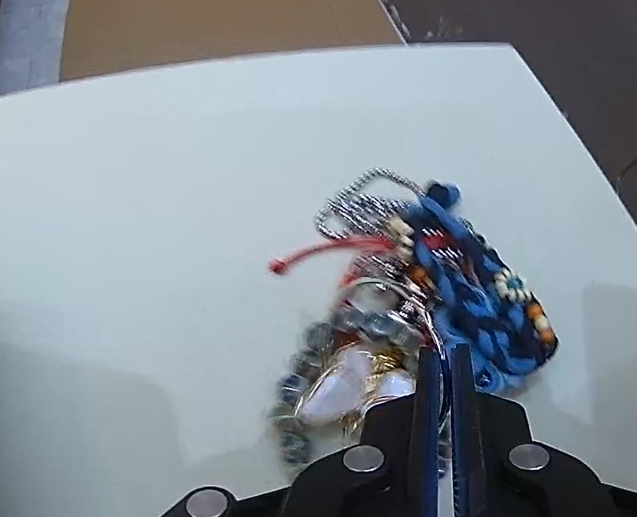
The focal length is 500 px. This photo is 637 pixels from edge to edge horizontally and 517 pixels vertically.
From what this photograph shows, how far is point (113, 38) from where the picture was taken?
2.664ft

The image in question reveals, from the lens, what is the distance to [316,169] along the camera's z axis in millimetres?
200

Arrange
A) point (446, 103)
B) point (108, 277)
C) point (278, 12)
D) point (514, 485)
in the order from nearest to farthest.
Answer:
point (514, 485)
point (108, 277)
point (446, 103)
point (278, 12)

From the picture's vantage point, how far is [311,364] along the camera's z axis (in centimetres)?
15.6

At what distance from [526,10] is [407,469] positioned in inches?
30.67

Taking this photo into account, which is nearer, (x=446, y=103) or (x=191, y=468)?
(x=191, y=468)

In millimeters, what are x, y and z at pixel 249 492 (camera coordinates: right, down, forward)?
(-24, 70, 140)

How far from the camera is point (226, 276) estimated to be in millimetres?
171

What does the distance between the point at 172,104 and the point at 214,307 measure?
9.1 cm

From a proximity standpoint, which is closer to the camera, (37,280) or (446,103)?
(37,280)

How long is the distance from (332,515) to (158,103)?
180 millimetres

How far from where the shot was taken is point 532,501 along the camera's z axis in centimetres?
6.7

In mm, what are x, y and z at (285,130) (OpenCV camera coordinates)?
(-15, -53, 205)

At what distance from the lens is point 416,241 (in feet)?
0.571

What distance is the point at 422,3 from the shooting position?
896mm

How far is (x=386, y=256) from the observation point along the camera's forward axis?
182mm

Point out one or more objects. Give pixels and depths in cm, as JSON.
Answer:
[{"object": "white table", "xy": [129, 250], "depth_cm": 16.8}]

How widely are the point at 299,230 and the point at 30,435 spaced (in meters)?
0.121
